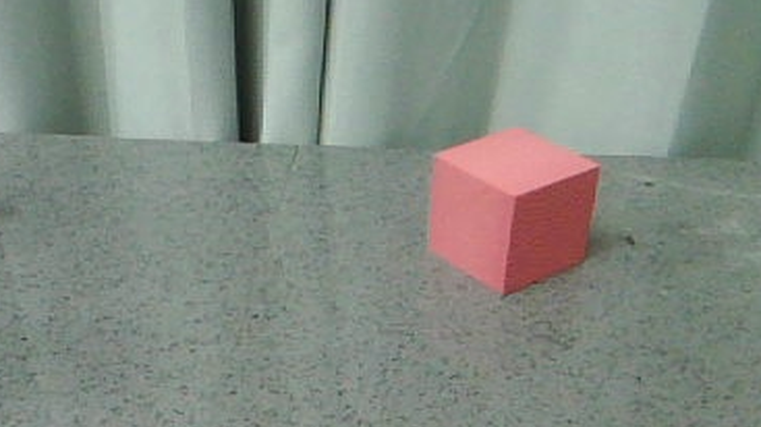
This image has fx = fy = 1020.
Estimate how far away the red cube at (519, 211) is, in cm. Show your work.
Actual size ~ 8.2 cm
Opposite edges: (432, 203), (589, 219)
Size in the image = sqrt((589 - 432)**2 + (219 - 203)**2) = 158 px
Depth = focal length * actual size / size in the image = 1020 * 8.2 / 158 = 52.9 cm
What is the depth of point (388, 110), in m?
0.687
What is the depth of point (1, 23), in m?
0.699
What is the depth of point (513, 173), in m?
0.525
